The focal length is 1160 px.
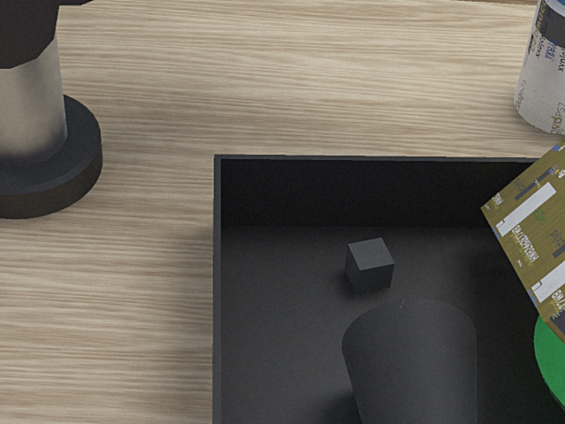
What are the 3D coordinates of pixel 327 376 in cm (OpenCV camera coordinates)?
(3.1, 11.6, 81.8)

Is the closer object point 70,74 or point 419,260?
point 419,260

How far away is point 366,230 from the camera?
920 mm

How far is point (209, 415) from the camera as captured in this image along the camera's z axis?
793mm

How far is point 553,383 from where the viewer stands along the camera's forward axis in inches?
31.25

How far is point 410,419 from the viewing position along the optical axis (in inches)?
27.71

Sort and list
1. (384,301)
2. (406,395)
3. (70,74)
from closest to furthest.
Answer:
(406,395), (384,301), (70,74)

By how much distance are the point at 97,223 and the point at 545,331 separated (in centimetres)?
35.3

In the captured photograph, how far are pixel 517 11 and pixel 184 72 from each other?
1.124ft

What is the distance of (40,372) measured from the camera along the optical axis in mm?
812

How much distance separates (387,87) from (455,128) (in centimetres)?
7.7

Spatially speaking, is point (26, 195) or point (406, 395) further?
point (26, 195)

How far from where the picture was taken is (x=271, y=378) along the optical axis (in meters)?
0.814

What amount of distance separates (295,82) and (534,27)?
217 millimetres

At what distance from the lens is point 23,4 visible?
30.67 inches

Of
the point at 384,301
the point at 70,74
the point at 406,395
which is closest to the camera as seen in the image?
the point at 406,395

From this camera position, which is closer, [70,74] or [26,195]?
[26,195]

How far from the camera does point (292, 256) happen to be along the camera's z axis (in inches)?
35.30

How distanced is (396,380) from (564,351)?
0.550 feet

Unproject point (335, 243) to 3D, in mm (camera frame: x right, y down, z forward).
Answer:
(42, 25, 909)

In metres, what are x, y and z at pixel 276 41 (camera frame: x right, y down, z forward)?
(-0.005, -0.161, 1.092)

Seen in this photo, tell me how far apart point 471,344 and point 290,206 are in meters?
0.208

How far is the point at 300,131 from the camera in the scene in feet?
3.295
